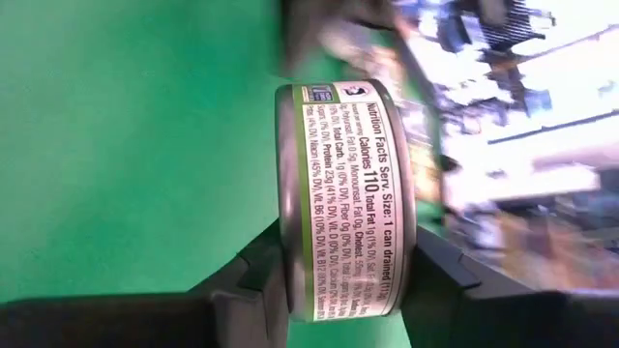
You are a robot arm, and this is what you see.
Depth comparison between point (456,321) and point (514,68): which is farther?
Point (514,68) is deeper.
How far do you reckon point (229,56) is from point (84,82)? (Unit: mm)
About 118 mm.
Which one is closer up, point (98,264) or point (218,84)?
It looks like point (98,264) is nearer.
Estimate the camera's range to point (292,105). (Unit: mm)
I'd estimate 85 mm.
Which has the larger distance to the camera, point (84,82) or point (229,56)?
It would be point (229,56).
Checking: how far is point (218,84) from point (292,105)? (Unit: mm)
Straight line: 189 mm.
What is the direct line distance between point (514,68) and point (98,264)? (Unit: mm)
Just about 3345 mm.
